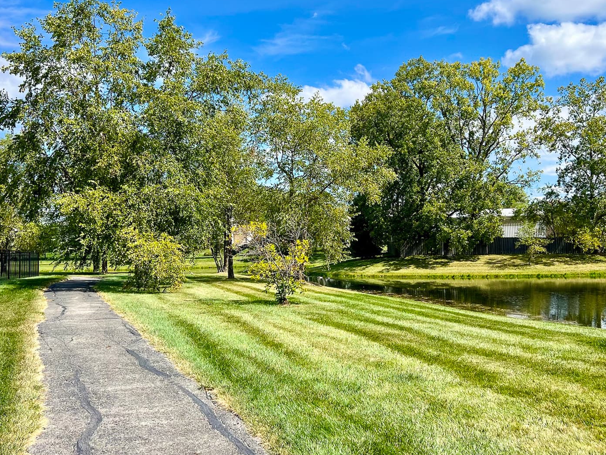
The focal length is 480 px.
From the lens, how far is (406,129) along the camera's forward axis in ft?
138

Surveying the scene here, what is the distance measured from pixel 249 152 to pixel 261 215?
4434 millimetres

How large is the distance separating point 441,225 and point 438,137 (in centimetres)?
766

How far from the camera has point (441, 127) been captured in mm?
41506

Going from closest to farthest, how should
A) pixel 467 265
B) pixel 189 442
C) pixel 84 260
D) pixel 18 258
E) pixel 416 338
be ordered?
pixel 189 442 < pixel 416 338 < pixel 84 260 < pixel 18 258 < pixel 467 265

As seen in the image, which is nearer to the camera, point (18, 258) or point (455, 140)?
point (18, 258)

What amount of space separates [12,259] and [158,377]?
24.8 m

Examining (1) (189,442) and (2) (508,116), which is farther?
(2) (508,116)

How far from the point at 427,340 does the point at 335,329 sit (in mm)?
2063

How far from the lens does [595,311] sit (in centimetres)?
1585

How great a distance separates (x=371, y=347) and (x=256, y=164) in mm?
22677

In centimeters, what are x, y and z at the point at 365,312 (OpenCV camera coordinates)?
(172, 232, 1318)

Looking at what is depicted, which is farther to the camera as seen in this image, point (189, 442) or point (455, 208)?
point (455, 208)

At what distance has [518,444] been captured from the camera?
13.5 feet

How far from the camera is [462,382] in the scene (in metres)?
6.06

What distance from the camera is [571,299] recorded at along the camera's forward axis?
19633mm

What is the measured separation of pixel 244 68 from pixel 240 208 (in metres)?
9.08

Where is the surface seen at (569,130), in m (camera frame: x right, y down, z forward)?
(22.74, -8.27, 40.60)

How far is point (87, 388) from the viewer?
19.7 ft

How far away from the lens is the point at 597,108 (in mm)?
41277

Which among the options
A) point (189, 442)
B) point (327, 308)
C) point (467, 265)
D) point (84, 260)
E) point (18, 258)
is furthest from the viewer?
point (467, 265)

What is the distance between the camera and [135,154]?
69.1 ft

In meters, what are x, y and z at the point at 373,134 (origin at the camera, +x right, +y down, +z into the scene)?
(6.28, -8.22, 42.82)
